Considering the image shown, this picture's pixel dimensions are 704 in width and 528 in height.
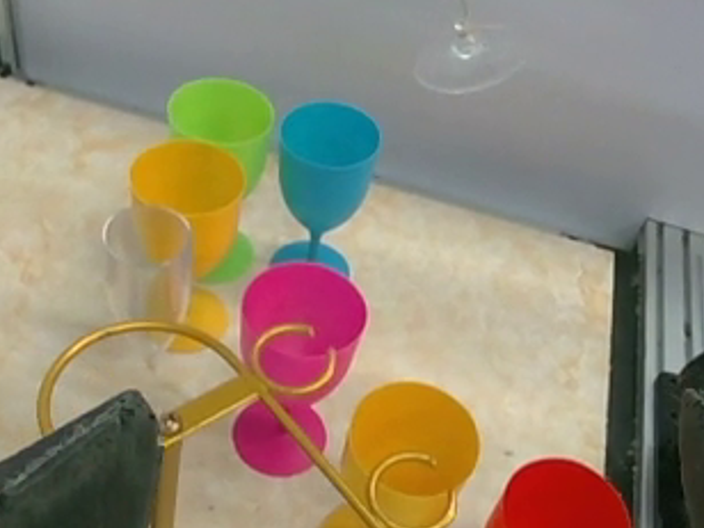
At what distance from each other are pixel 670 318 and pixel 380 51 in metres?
0.40

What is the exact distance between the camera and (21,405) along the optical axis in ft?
2.32

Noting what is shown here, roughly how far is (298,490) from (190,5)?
0.51m

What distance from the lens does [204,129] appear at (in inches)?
29.71

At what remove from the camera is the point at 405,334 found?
2.673ft

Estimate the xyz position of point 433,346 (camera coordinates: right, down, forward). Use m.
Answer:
(0.075, 0.076, 0.812)

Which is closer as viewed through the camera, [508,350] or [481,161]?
[508,350]

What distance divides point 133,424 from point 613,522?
0.46 m

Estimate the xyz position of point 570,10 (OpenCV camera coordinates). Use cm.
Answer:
(20.5, -23.7, 83.1)

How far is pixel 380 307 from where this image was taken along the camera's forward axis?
2.730 feet

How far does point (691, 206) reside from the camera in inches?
37.51

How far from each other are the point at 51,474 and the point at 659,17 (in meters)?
0.81

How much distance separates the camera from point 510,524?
587mm

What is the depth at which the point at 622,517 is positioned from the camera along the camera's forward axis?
0.53 metres

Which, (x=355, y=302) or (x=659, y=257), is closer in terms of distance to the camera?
(x=355, y=302)

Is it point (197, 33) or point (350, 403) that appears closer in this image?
point (350, 403)

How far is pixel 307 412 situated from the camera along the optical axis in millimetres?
739

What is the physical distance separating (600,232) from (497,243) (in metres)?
0.16

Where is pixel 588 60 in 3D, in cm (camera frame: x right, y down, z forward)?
(23.1, -19.7, 86.3)

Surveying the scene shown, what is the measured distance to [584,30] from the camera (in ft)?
2.76

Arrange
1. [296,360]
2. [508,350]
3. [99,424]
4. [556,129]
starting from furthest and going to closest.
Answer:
[556,129], [508,350], [296,360], [99,424]

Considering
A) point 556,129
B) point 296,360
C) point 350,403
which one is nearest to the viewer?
point 296,360

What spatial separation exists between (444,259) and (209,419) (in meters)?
0.57
